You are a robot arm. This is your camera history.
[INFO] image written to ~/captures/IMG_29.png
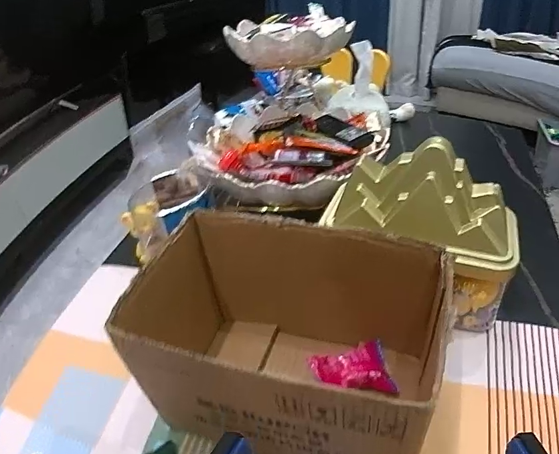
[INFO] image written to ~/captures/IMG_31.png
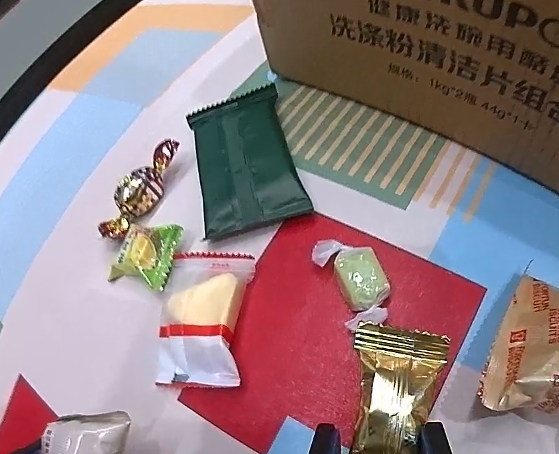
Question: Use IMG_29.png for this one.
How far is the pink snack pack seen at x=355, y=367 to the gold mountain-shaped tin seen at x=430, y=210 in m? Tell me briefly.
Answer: Looks like 0.165 m.

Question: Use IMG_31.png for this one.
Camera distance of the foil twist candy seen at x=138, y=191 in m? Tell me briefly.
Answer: Around 0.211 m.

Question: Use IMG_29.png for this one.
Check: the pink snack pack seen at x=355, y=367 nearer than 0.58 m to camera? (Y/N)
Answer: Y.

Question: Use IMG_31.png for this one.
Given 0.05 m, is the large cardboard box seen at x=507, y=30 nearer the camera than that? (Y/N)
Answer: N.

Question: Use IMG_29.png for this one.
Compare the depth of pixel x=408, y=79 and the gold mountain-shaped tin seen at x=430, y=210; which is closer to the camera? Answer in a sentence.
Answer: The gold mountain-shaped tin seen at x=430, y=210 is closest.

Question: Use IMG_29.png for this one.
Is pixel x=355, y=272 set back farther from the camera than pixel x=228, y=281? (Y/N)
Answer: N.

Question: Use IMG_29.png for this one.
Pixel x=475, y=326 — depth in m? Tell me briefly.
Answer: 0.409 m or so.

